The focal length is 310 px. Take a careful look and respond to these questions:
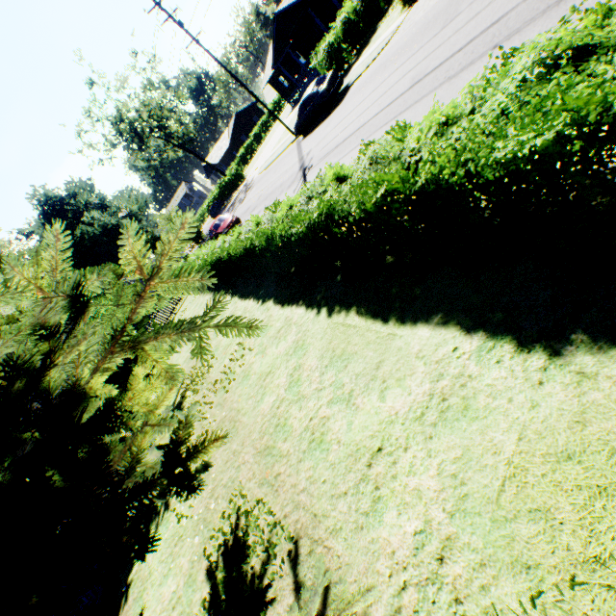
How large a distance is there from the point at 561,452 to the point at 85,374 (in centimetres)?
417

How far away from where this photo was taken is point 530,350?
3.18m

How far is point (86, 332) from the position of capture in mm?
2721

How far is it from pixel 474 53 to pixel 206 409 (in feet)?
39.8

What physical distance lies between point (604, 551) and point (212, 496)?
259 inches

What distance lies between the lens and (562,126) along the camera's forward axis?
2.25m

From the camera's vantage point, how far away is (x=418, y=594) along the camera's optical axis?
2867 mm

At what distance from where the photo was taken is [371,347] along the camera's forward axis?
5.11 m

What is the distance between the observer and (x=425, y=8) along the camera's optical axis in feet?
44.4

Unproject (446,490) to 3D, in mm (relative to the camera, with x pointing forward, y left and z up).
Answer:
(3131, -1404, -1854)

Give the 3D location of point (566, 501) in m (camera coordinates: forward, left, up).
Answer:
(2.42, -2.03, -1.52)

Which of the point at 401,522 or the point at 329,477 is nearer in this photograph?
the point at 401,522

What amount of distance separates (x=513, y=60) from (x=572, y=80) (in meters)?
5.55

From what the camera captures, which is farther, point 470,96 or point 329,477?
point 329,477

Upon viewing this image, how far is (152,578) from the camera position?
685cm

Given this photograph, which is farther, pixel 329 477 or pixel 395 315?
pixel 395 315

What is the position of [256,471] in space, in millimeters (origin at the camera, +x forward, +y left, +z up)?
(5859, 980, -3104)

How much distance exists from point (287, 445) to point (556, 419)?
408 cm

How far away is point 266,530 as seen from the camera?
4.84 m

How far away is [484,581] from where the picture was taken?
255cm

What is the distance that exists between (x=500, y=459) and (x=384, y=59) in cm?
1799

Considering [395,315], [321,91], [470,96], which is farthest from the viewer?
[321,91]

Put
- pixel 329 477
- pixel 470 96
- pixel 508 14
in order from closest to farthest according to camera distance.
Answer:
pixel 470 96 < pixel 329 477 < pixel 508 14
